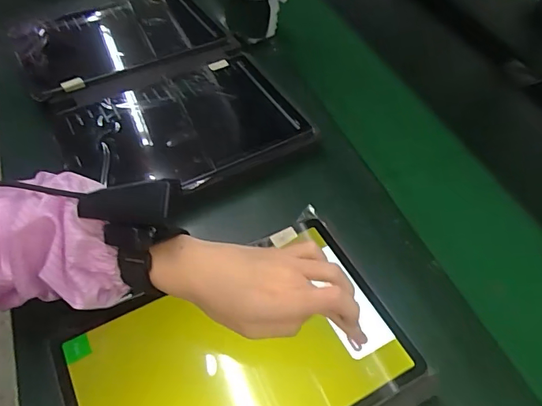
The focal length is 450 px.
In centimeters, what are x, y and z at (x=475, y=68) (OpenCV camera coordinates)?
(31.6, -20.8, 69.5)

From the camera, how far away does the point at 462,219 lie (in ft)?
1.566

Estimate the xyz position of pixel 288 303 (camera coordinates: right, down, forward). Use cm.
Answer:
(1.2, 6.9, 30.7)

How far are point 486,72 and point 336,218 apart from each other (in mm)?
400

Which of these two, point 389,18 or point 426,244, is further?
point 389,18

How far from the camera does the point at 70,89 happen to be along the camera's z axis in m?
0.547

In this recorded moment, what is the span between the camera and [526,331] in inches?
16.34

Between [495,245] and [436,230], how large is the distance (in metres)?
0.058

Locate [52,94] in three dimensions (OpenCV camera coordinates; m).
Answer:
(-0.261, -0.129, 0.536)

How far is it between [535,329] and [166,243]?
1.135 feet

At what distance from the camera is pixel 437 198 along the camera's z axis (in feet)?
1.622

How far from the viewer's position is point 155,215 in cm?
31.1

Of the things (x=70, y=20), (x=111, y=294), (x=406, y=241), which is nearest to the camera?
(x=111, y=294)

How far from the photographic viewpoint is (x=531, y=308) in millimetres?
428

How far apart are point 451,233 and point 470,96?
333 millimetres

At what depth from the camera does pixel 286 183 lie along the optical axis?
20.05 inches

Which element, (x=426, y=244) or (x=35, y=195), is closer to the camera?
(x=35, y=195)

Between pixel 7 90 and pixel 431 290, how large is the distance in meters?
0.570

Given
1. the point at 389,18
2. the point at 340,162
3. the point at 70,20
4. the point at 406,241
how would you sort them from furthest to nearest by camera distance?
the point at 389,18 → the point at 70,20 → the point at 340,162 → the point at 406,241

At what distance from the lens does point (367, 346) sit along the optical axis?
35.5 cm

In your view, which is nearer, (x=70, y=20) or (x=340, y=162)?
(x=340, y=162)

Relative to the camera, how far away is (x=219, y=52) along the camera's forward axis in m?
0.592

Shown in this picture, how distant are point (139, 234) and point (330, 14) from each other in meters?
0.577
